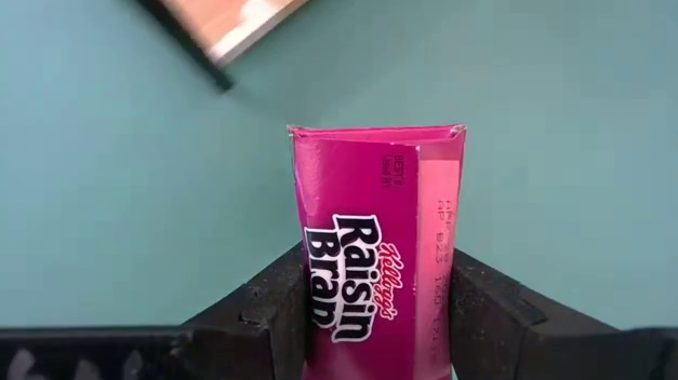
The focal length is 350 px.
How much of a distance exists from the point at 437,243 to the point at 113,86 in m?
0.230

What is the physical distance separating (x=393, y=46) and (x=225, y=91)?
117 mm

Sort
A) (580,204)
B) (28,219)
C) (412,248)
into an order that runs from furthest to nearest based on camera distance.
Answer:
(580,204)
(28,219)
(412,248)

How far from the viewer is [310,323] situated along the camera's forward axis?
0.083 metres

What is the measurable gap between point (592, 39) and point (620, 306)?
0.657 ft

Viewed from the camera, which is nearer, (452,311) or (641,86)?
(452,311)

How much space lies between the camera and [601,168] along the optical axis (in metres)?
0.258

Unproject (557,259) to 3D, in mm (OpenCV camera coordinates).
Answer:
(161, 52, 255)

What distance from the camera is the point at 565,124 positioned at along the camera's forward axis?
25.3 centimetres

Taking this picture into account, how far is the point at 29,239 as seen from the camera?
213mm

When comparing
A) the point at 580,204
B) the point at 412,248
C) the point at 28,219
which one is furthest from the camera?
the point at 580,204

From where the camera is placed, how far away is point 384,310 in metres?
0.079

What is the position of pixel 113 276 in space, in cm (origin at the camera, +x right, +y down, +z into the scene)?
(-14.2, 5.5, 21.8)

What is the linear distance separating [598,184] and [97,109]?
0.350m

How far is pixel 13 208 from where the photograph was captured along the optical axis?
8.36 inches

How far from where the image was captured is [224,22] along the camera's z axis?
17.9 centimetres

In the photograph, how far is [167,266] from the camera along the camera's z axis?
0.729 feet

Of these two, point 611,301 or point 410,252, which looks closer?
point 410,252

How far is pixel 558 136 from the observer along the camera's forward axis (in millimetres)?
253

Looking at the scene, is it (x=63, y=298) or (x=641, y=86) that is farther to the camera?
(x=641, y=86)

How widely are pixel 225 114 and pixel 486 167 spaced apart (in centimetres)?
18.2

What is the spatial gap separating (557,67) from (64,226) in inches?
13.75

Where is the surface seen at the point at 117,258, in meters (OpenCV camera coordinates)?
(-0.139, 0.043, 0.219)
